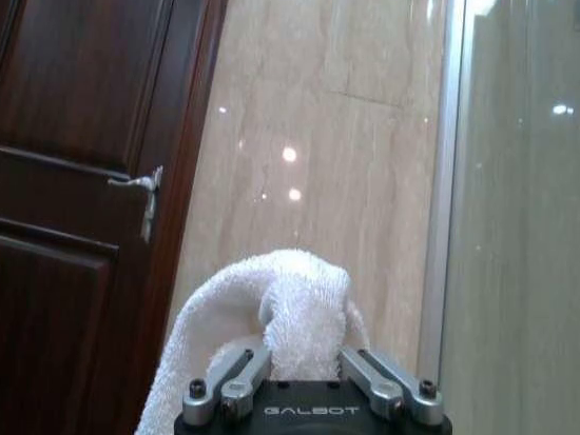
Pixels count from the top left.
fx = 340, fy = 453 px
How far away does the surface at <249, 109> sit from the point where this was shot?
That's 0.784 meters.
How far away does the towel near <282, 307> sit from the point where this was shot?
That's 0.190 meters.
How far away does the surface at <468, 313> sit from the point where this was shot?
That's 0.685 meters.
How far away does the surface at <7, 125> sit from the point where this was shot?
That's 0.886 meters.
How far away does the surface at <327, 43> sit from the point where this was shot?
That's 0.812 meters.
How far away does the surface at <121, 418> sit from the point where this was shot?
That's 0.639 meters.
